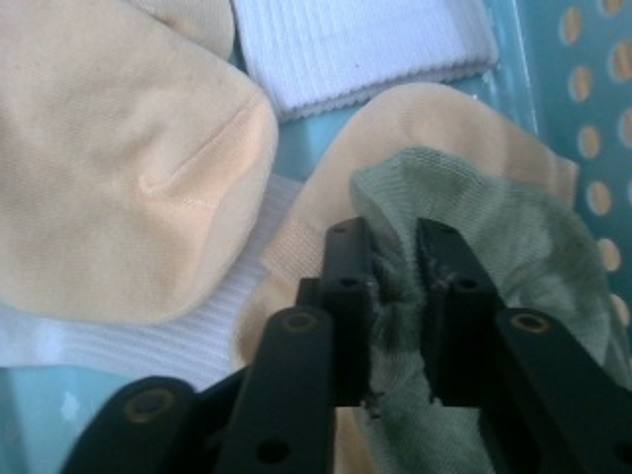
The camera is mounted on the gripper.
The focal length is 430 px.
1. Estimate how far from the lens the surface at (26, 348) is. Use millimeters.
129 mm.
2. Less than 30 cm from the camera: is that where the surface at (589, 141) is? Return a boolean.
True
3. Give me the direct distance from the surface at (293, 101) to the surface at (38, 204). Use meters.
0.069 m.
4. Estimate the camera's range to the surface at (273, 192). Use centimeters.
12.2 cm.
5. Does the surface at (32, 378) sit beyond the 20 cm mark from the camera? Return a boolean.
False
